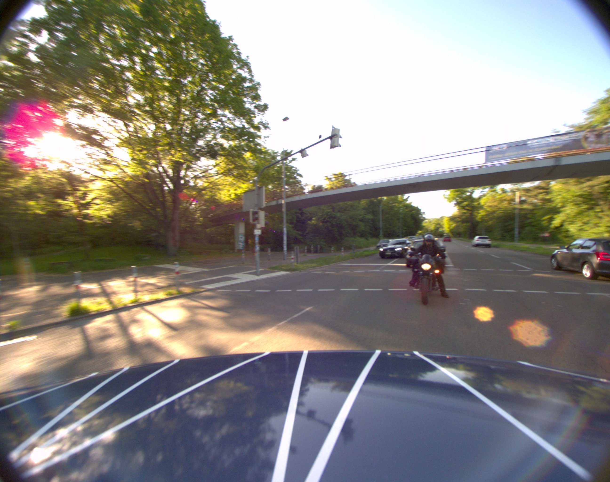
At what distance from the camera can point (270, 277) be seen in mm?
10284

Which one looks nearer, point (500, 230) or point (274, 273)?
point (274, 273)

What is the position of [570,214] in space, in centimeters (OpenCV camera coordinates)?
(2652, -292, 2148)

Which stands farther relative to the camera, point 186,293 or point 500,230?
point 500,230

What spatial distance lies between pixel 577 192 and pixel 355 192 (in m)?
22.7

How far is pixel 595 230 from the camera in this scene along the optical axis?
19404 mm

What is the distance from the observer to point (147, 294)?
7340 mm

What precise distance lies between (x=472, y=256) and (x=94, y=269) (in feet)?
78.0

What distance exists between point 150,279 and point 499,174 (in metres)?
20.3

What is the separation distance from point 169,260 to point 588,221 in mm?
37572

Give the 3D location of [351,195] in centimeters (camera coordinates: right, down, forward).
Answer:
(389, -412, 1848)

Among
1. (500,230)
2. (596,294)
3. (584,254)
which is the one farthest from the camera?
(500,230)

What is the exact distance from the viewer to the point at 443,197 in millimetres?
70077

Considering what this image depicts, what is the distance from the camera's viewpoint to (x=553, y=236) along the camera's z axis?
89.5 feet

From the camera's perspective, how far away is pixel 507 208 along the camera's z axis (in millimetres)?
39364

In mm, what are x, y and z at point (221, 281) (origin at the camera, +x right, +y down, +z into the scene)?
(-3656, 1636, 9267)

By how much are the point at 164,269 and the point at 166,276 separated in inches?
114

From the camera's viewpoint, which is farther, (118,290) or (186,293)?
(118,290)

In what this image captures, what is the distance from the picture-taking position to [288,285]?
834cm

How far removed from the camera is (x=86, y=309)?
524 cm

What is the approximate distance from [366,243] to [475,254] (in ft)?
67.0

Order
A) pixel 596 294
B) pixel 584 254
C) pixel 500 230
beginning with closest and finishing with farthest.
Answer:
pixel 596 294, pixel 584 254, pixel 500 230

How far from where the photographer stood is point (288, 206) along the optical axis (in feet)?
72.5
